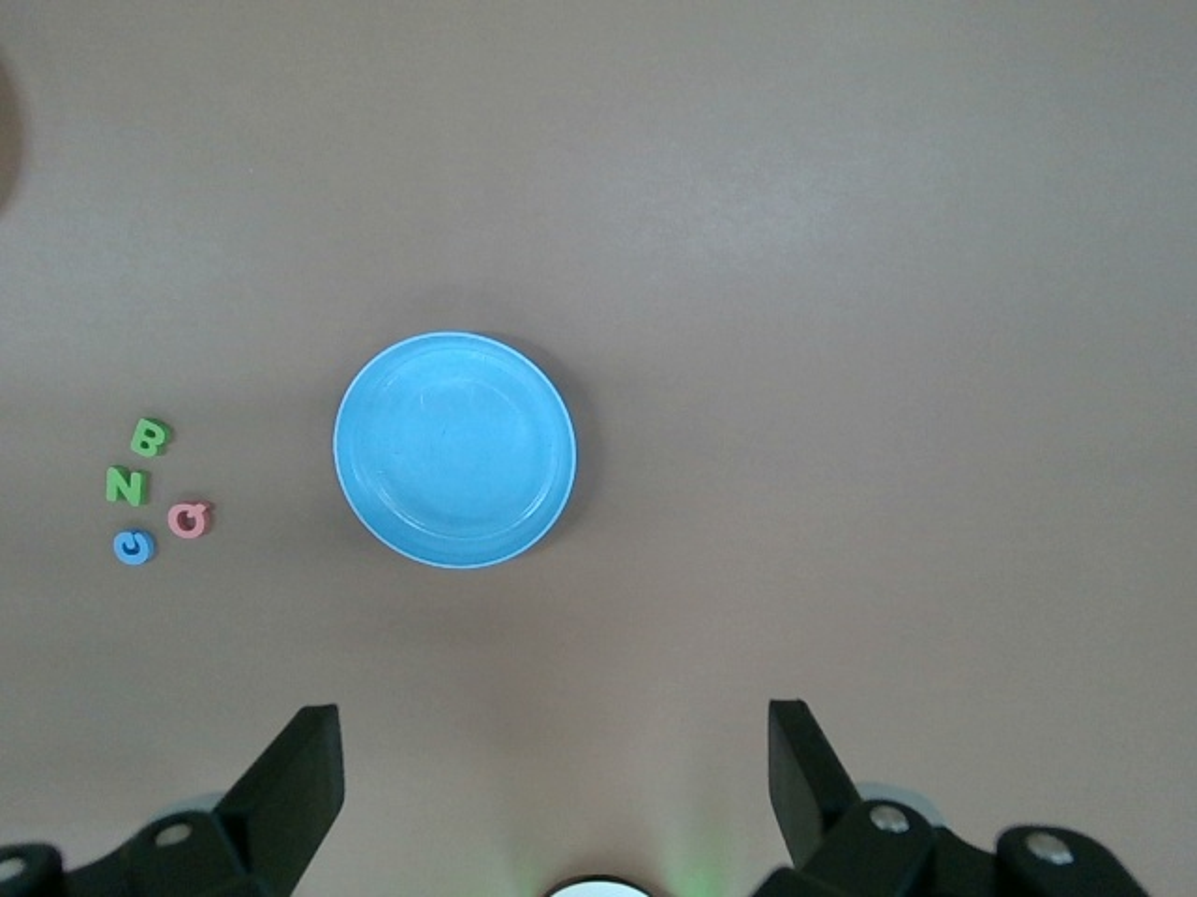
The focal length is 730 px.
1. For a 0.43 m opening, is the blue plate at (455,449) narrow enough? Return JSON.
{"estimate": true}
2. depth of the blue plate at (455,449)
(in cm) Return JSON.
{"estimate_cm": 60.8}
